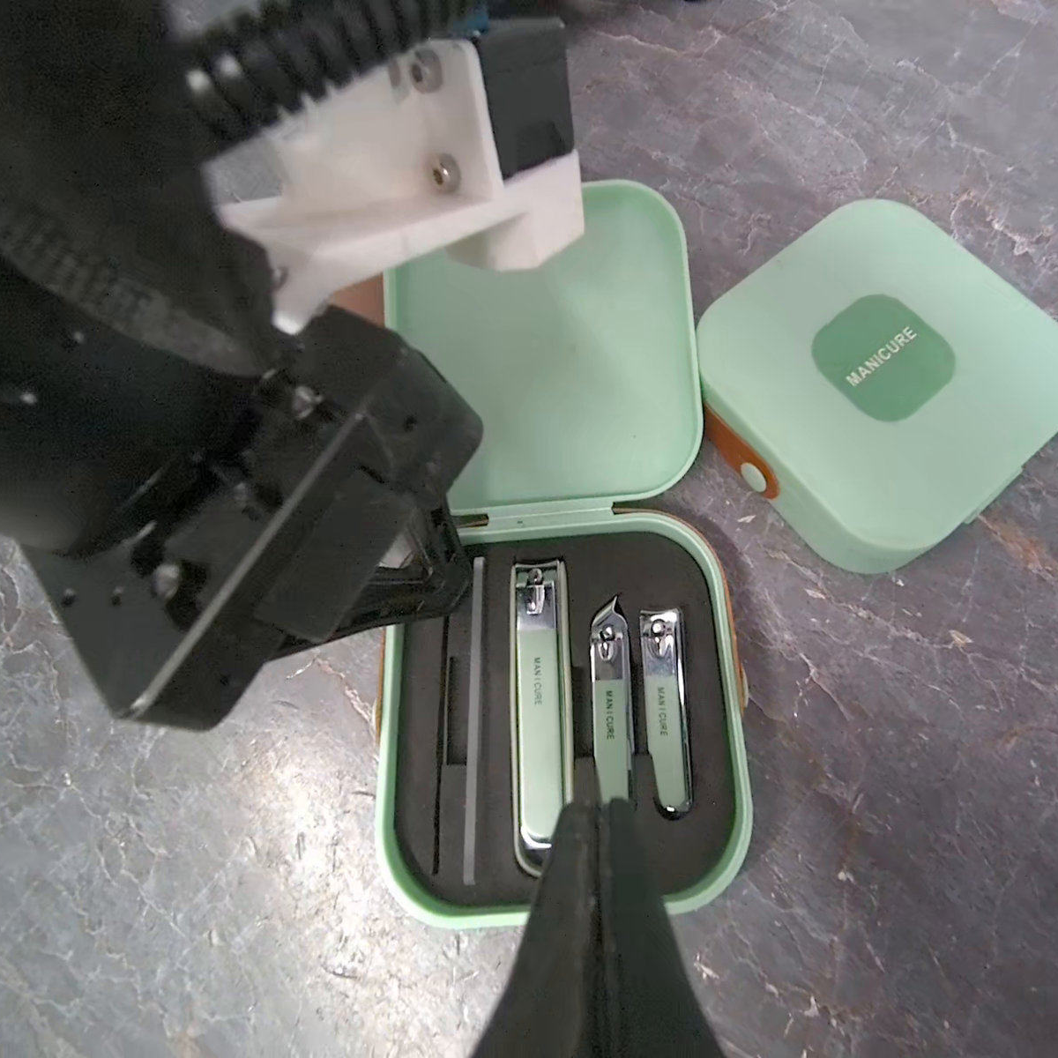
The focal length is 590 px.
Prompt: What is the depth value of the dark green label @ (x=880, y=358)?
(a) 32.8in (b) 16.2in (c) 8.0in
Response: c

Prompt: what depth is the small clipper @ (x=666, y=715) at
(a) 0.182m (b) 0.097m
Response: a

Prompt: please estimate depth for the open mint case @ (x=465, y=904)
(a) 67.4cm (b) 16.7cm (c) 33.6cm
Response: b

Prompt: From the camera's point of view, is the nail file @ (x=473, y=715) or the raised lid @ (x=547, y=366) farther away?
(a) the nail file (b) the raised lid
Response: b

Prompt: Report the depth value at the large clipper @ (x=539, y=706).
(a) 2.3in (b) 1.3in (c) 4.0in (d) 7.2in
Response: d

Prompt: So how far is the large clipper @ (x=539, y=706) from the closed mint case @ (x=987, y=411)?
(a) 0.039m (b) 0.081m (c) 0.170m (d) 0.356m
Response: c

